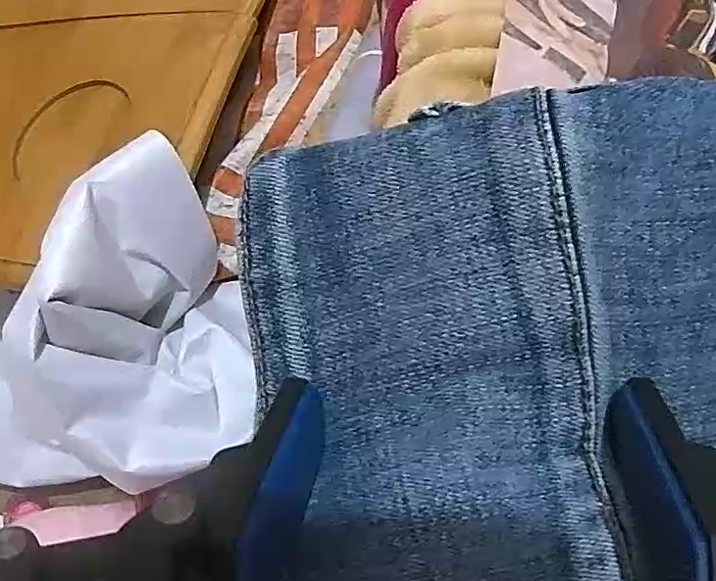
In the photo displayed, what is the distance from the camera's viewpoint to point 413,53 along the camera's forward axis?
170mm

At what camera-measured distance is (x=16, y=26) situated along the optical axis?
1.021 feet

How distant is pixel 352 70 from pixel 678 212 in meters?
0.243

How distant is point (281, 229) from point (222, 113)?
0.180 m

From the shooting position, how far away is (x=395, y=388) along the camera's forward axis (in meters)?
0.115

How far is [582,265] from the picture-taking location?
10.4 centimetres

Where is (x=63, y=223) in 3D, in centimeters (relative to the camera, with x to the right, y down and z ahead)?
(-10.5, -2.1, 19.5)

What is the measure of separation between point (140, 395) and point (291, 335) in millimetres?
121

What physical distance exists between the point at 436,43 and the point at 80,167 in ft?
0.584

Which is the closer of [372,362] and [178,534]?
[178,534]

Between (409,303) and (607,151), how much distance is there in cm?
4.8

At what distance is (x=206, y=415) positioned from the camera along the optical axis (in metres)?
0.226

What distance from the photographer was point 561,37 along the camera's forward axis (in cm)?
17.0

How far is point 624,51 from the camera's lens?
0.587ft

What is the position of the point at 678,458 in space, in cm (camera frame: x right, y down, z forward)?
(4.6, 2.6, 7.8)

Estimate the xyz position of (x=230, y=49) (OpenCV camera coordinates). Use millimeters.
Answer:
(-67, -117, 280)

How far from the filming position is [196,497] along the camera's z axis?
0.264 ft

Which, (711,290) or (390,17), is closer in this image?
(711,290)

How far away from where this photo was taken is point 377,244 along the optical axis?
0.119 metres

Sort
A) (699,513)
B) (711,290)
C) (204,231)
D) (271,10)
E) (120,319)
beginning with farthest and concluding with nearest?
(271,10) > (204,231) > (120,319) > (711,290) > (699,513)

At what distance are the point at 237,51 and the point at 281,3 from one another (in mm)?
82

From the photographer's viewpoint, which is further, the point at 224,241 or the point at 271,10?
the point at 271,10

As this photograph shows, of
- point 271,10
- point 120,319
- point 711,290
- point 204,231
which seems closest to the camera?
point 711,290
